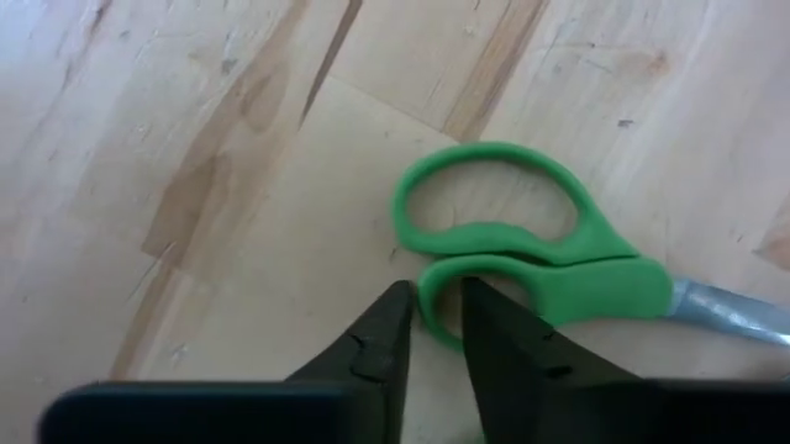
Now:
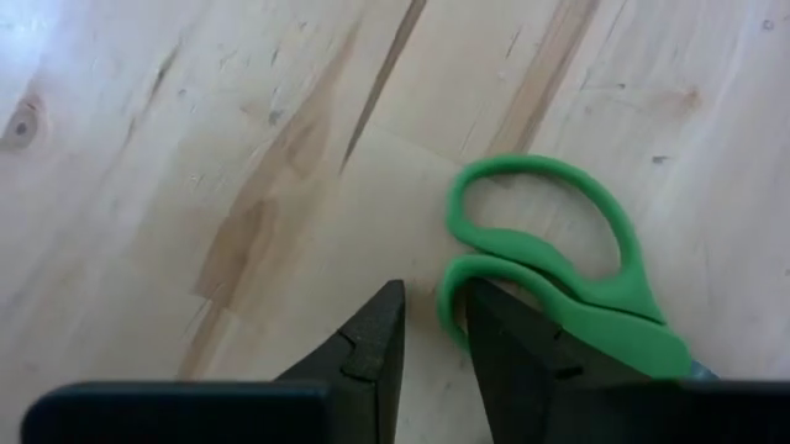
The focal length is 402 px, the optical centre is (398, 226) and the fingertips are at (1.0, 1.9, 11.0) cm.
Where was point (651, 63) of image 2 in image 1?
[622, 22]
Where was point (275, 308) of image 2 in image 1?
[231, 268]
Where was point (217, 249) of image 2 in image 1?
[167, 205]
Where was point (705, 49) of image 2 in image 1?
[677, 9]
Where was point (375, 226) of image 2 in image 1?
[336, 185]
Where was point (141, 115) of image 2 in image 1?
[79, 58]
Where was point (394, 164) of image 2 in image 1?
[355, 120]
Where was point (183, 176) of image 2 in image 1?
[129, 128]
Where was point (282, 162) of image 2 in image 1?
[236, 114]
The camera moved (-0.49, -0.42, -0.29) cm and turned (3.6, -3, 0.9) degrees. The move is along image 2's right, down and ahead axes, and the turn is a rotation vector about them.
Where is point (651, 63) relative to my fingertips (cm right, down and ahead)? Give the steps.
Match in image 1: (622, 22)
Lens distortion: small
Without the rotation = (622, 22) rotated by (-3.6, 3, -0.9) degrees = (640, 44)
Shift in y = 44 - 63 = -19 px
Pixels from centre = 44 - 226 = -182 px
Depth = (focal length · move down - pixels from centre · move ahead) / shift = (402 · (-0.42) - (-182) · (-0.29)) / (-19) = (-168.84 - 52.78) / (-19) = -221.62 / (-19) = 11.7 cm
Right of the camera = (x - centre x) · depth / focal length = (651 - 398) · 11.7 / 402 = 7.4 cm
Down from the camera = (y - centre y) · depth / focal length = (63 - 226) · 11.7 / 402 = -4.7 cm
Offset = (right, down, depth) - fingertips = (7.4, -4.7, 11.7) - (1.0, 1.9, 11.0) = (6.4, -6.6, 0.7) cm
Is that point where the fingertips would close? no
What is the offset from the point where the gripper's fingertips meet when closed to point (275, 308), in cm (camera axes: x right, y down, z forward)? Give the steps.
Match in image 1: (231, 268)
Lens distortion: small
Without the rotation = (231, 268) rotated by (-3.6, 3, -0.9) degrees = (255, 295)
Shift in x = 255 - 275 = -20 px
Pixels from centre = 255 - 398 = -143 px
Depth = (focal length · move right - pixels from centre · move ahead) / shift = (402 · (-0.49) - (-143) · (-0.29)) / (-20) = (-196.98 - 41.47) / (-20) = -238.45 / (-20) = 11.9 cm
Right of the camera = (x - centre x) · depth / focal length = (275 - 398) · 11.9 / 402 = -3.6 cm
Down from the camera = (y - centre y) · depth / focal length = (308 - 226) · 11.9 / 402 = 2.4 cm
Offset = (right, down, depth) - fingertips = (-3.6, 2.4, 11.9) - (1.0, 1.9, 11.0) = (-4.6, 0.5, 0.9) cm
Is that point where the fingertips would close? maybe
